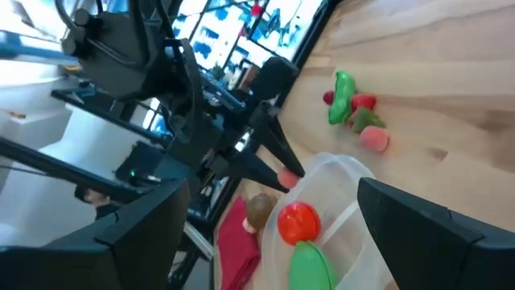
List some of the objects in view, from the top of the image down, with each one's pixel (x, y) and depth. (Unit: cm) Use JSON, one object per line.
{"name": "red toy strawberry", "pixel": [367, 101], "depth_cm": 35.1}
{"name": "green toy vegetable", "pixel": [339, 111], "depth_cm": 38.6}
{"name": "green toy vegetable", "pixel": [364, 118], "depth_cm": 32.3}
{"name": "clear plastic container", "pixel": [330, 183], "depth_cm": 32.9}
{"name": "brown round toy", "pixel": [258, 209], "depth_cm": 46.6}
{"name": "red toy tomato", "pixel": [298, 221], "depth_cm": 31.5}
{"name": "red cloth", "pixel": [239, 249], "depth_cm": 51.5}
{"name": "green toy peapod", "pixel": [310, 269], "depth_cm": 26.0}

